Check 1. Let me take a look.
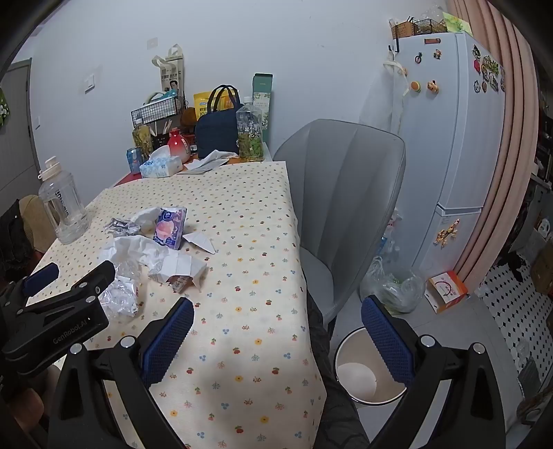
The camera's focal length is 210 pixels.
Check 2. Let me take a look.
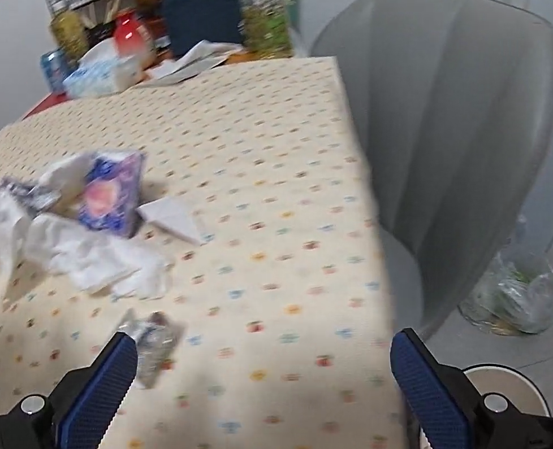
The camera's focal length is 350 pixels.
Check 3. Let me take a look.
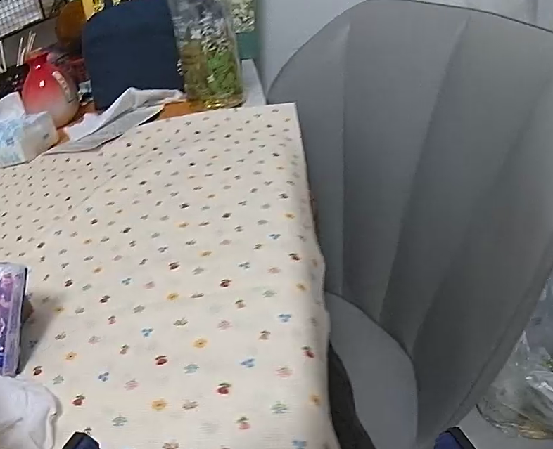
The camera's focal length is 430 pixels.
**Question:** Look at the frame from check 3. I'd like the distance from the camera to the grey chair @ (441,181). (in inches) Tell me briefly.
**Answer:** Roughly 19.6in.

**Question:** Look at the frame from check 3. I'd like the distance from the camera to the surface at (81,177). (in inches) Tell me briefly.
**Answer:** 18.9in from the camera.

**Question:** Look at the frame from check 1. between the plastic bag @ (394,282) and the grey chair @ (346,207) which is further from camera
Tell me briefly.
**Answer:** The plastic bag, by depth.

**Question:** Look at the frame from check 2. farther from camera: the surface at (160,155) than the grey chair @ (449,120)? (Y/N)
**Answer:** N

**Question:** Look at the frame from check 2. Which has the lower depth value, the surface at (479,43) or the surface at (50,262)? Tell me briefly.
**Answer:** Should be the surface at (50,262).

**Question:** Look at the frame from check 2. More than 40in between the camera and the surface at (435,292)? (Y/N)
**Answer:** N

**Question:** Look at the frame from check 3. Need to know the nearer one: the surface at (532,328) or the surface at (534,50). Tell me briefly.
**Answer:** The surface at (534,50), by the look of it.

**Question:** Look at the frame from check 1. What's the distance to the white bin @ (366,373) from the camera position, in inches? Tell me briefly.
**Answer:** It's roughly 23.0in from the lens.

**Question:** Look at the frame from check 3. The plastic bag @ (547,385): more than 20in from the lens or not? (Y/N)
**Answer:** Y

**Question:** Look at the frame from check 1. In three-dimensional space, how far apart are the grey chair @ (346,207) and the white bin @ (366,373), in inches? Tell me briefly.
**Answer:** Best guess: 22.8in.

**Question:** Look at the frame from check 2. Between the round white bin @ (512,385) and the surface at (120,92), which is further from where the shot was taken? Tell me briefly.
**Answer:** The surface at (120,92) is more distant.

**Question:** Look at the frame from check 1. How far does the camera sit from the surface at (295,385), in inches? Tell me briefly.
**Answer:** The surface at (295,385) sits about 6.7in away.

